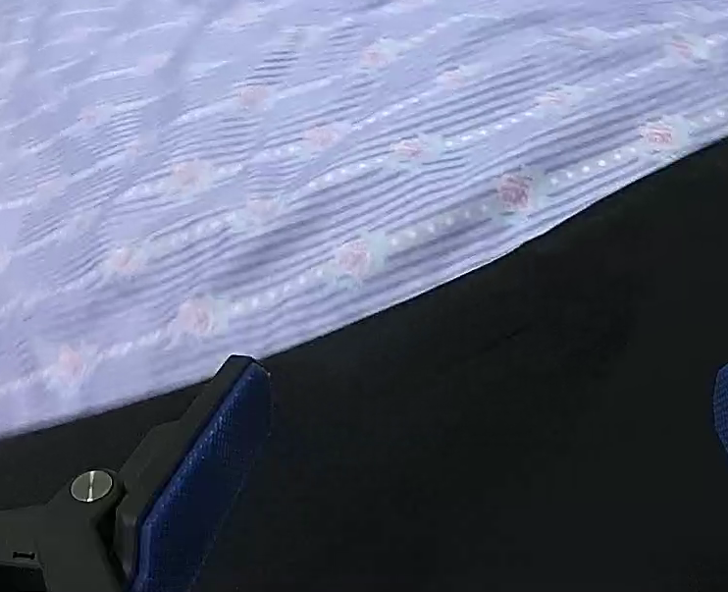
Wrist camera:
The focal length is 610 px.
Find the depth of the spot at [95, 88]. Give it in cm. 42.3
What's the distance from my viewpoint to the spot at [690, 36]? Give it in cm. 30.3
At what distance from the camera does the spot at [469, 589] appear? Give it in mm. 197
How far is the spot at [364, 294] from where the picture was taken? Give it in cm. 27.1
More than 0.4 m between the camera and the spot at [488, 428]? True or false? False
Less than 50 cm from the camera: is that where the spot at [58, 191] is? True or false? True
